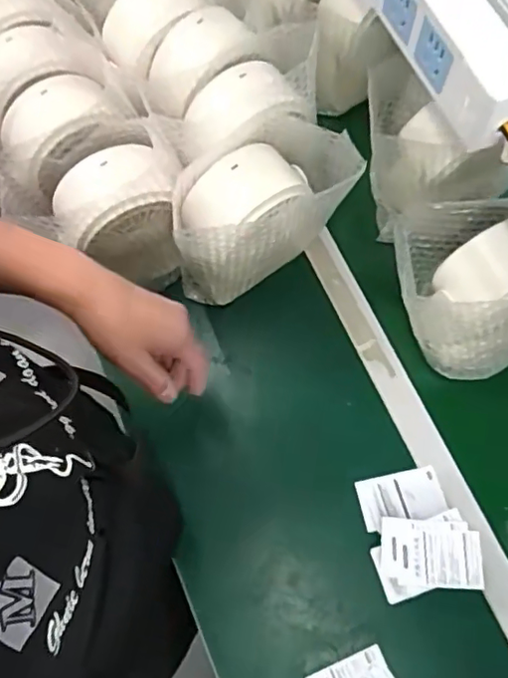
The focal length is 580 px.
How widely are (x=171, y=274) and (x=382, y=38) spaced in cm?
36.5

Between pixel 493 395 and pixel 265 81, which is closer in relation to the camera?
pixel 265 81

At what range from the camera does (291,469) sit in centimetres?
68.0

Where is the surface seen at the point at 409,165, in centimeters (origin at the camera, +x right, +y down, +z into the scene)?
(17.4, -19.7, 66.2)

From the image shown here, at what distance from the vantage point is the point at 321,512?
2.190 ft

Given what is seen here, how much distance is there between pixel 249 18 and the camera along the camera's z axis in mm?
673

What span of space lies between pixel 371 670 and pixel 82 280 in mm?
494

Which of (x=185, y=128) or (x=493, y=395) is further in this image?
(x=493, y=395)

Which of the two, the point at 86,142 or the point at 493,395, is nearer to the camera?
the point at 86,142

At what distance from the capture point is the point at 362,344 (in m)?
0.722

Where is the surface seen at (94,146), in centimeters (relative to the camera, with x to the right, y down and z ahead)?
(-16.8, -20.3, 60.9)

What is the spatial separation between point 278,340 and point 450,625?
0.364m

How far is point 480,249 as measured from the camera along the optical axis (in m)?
0.606

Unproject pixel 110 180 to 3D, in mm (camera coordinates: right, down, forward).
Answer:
(-144, -160, 580)

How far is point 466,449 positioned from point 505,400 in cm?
8.8

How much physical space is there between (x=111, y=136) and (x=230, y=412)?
33.8cm

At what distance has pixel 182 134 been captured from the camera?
0.615 meters

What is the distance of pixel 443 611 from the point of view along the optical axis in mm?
626

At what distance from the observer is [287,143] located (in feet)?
2.049

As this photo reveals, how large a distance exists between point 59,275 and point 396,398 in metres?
0.420

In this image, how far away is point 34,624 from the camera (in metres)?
0.282
